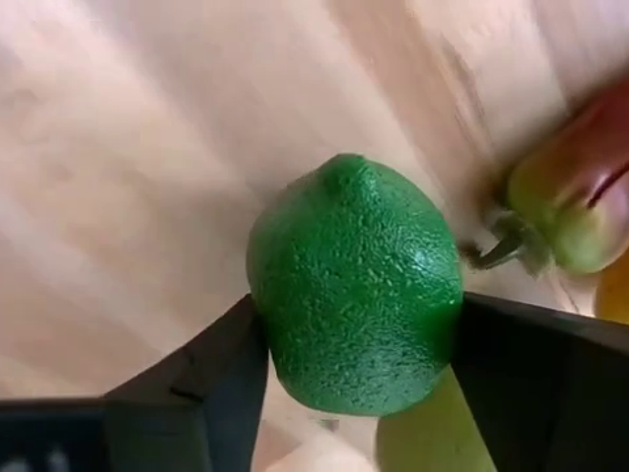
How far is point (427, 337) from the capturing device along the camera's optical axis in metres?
0.087

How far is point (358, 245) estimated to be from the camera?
83mm

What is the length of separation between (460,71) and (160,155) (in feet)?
0.275

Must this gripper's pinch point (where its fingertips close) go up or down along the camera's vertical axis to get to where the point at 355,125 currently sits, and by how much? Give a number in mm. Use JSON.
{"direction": "up", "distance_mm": 49}

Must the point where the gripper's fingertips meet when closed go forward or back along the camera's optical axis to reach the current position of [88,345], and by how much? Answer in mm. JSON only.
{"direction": "forward", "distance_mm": 23}

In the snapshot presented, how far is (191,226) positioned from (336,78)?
57 millimetres

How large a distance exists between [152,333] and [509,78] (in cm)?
13.2

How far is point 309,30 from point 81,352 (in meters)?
0.117

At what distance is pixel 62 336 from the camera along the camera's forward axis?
0.129 meters

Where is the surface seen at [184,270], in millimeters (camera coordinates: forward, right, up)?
(127, -39, -10)

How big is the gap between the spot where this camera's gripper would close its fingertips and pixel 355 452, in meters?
0.113

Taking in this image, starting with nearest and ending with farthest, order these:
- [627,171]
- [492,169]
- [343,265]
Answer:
[343,265], [627,171], [492,169]

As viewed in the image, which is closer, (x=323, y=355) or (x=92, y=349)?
(x=323, y=355)

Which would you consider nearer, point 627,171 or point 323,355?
point 323,355

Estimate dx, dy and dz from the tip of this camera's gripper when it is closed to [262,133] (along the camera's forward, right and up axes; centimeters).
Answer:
(0.4, -2.5, 4.6)

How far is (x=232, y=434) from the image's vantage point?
72 mm

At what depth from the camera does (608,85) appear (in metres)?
0.127

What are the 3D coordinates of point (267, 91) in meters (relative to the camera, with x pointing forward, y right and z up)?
(0.108, -0.012, 0.037)

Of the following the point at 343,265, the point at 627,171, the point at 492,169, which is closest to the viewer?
the point at 343,265

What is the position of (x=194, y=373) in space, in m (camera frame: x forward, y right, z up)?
(0.064, -0.018, -0.021)

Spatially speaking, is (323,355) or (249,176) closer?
(323,355)

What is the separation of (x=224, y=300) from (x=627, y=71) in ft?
0.465

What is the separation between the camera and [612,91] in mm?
122

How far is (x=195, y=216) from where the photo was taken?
12.0 centimetres

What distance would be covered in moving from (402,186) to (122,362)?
4.25 inches

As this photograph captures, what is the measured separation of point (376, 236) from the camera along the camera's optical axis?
83 millimetres

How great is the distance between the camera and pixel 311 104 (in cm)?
11.2
